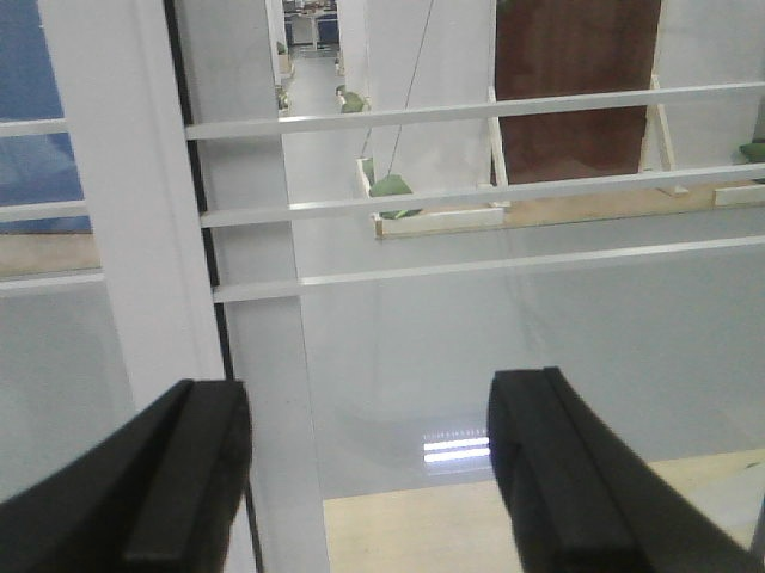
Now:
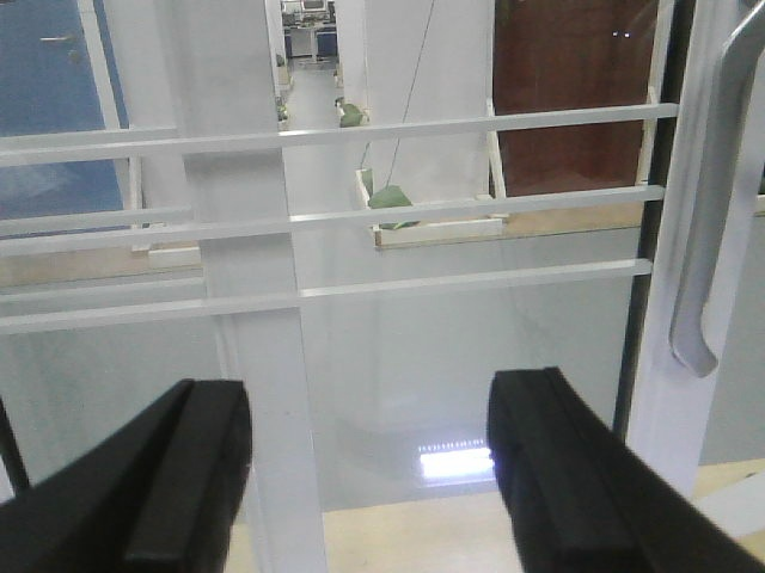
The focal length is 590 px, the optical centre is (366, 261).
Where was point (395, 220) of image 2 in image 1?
[396, 208]
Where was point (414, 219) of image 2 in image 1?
[415, 207]
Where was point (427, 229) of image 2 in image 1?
[428, 219]
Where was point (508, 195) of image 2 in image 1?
[510, 183]
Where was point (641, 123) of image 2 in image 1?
[644, 109]
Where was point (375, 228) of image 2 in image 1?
[377, 217]
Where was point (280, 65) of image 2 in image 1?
[280, 52]
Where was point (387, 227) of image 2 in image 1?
[388, 216]
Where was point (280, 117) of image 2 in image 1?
[280, 105]
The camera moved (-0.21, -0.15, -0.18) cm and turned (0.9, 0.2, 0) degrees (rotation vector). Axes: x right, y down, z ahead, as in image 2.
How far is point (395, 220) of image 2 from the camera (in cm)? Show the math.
Match in image 1: (396, 208)
Lens distortion: small
Corrected for the turn = (396, 208) rotated by (-0.9, -0.2, 0) degrees = (394, 217)
Disparity in y = 217 - 220 = -3 px, too small to triangulate
Depth by eye ~ 50.4 cm
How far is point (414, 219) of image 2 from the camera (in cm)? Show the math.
Match in image 1: (415, 207)
Lens distortion: small
Corrected for the turn = (415, 207) rotated by (-0.9, -0.2, 0) degrees = (413, 216)
Disparity in y = 216 - 219 = -3 px, too small to triangulate
Depth by eye ~ 50.1 cm
